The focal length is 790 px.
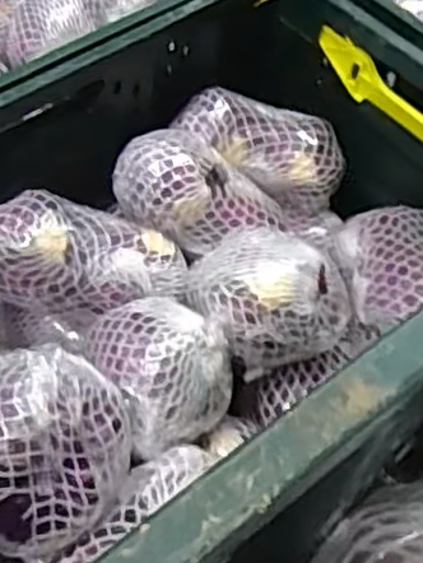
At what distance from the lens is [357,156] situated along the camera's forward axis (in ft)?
2.729

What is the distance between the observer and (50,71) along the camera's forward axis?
0.636m

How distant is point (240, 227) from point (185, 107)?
0.136m

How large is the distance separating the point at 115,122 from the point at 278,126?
0.524 feet

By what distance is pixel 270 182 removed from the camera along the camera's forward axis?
776 millimetres

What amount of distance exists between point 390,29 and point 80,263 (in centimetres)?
34.5

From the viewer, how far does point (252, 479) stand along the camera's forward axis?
0.177 meters

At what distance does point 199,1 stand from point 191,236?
214mm

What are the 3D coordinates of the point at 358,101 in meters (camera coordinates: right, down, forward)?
(0.141, -0.175, 0.768)

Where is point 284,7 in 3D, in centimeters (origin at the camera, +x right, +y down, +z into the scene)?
(7.3, -27.0, 76.3)

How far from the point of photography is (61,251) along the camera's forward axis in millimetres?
641

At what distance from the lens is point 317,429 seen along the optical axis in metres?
0.184

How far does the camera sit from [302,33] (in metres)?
0.776

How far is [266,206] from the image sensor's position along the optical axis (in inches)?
29.88

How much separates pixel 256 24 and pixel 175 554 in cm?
70.1

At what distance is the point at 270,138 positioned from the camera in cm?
76.6

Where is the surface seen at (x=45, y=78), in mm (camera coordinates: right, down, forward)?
(-138, -169, 633)
